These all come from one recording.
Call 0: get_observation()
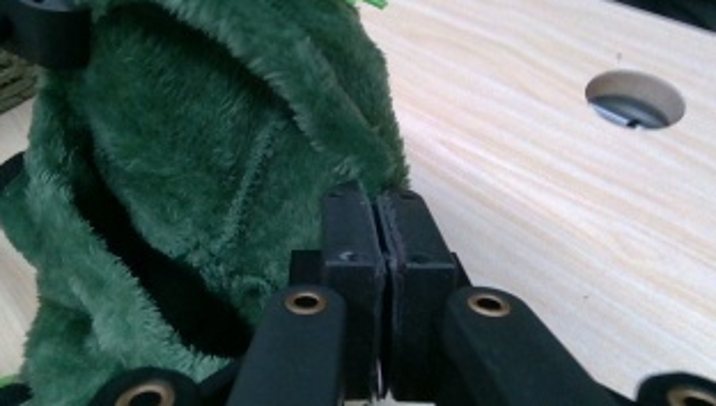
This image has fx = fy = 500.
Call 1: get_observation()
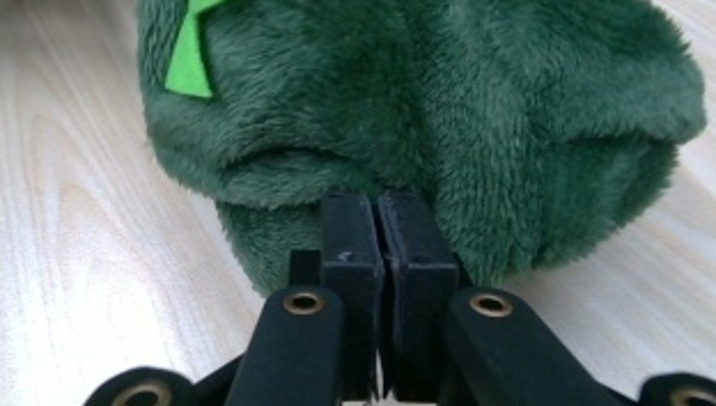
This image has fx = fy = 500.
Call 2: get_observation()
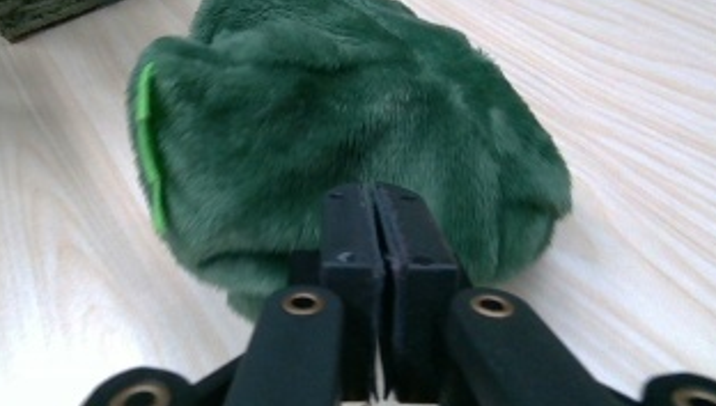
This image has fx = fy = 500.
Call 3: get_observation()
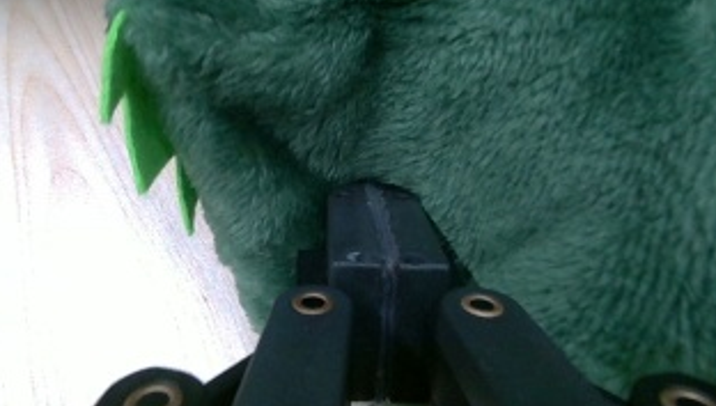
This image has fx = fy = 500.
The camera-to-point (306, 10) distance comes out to 3.9 inches.
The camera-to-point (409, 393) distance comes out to 3.1 inches.
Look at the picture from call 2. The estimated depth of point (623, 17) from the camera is 11.5 inches.
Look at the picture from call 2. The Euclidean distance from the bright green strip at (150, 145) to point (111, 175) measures 5.3 inches.
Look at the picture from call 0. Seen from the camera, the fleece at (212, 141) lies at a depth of 5.4 inches.
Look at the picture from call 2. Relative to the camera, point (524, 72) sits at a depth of 10.5 inches.
